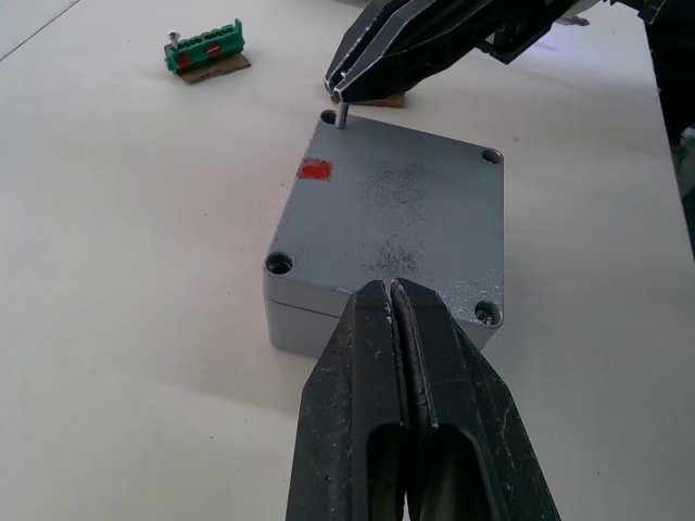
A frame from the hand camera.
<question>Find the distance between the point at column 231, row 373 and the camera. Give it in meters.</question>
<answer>0.140m.</answer>
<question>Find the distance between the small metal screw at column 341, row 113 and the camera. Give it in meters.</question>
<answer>0.137m.</answer>
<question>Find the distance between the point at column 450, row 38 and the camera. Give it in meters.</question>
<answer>0.125m.</answer>
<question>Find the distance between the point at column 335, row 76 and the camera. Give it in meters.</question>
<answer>0.139m.</answer>
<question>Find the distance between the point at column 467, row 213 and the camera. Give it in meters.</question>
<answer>0.137m.</answer>
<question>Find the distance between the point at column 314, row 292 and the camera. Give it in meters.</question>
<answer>0.114m.</answer>
